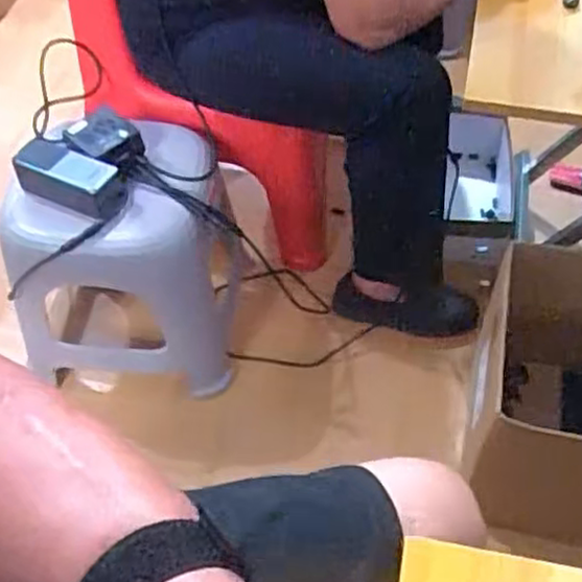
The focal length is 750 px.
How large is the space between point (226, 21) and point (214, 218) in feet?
0.96

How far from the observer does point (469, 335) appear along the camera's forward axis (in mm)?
1205

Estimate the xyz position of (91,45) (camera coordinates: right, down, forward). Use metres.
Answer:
(-0.303, -0.373, 1.159)

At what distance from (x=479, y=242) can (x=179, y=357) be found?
0.56 meters

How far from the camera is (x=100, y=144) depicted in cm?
103.0

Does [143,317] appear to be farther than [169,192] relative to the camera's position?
Yes

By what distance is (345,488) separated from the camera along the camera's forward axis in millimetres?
531

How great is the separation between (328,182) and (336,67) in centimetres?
23.2

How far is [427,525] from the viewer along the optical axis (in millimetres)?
509

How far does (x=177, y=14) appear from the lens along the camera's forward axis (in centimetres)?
110.3

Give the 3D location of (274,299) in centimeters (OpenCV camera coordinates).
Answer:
(-2.7, 1.4, 123.0)

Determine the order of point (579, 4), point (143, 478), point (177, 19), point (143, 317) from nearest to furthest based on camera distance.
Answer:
point (143, 478) → point (579, 4) → point (177, 19) → point (143, 317)

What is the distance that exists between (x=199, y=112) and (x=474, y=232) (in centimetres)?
50.7

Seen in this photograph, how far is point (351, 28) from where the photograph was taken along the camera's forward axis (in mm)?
971

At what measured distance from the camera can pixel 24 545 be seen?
250mm

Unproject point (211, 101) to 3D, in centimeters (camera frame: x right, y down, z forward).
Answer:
(-12.8, -30.7, 122.7)

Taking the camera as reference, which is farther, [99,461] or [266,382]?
[266,382]

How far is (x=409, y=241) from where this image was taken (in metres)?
1.34

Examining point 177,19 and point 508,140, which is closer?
point 177,19

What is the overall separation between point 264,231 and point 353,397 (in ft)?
1.28

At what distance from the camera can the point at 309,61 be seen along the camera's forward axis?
1.08 meters

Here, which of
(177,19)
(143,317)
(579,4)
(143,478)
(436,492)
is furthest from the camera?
(143,317)

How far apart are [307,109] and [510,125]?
0.46 m
